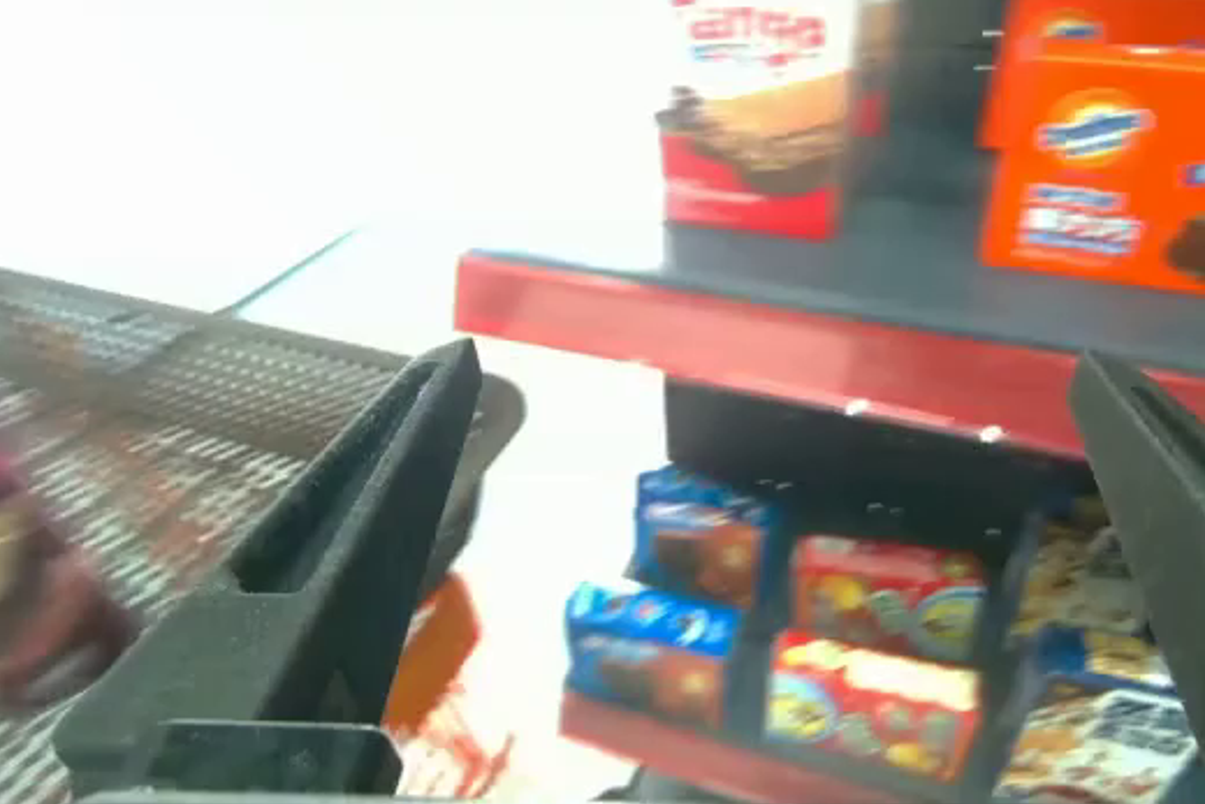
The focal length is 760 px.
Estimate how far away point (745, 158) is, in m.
0.374
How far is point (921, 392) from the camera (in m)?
0.343
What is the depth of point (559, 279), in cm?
37.0
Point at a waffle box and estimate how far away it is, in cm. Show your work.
Position in the image: (756, 114)
Endpoints: (669, 102), (854, 115)
Size in the image = √((854 - 669)² + (115 - 102)²) = 185 px
Physical size ≈ 8.9 cm
Depth = focal length × physical size / size in the image = 760 × 8.9 / 185 = 36.6 cm
